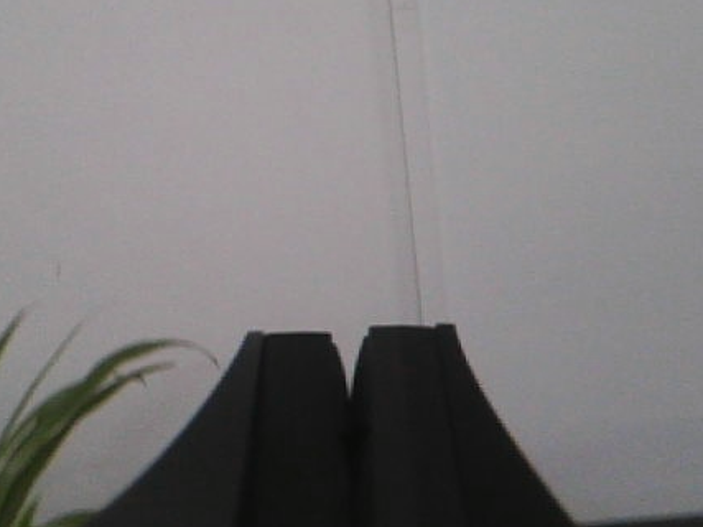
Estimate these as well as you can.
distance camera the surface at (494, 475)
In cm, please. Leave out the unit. 8.8
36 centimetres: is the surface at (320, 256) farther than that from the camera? yes
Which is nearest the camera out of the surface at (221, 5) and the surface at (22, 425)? surface at (22, 425)
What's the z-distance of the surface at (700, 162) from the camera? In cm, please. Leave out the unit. 82.8
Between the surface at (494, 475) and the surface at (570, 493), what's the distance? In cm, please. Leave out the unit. 84.7
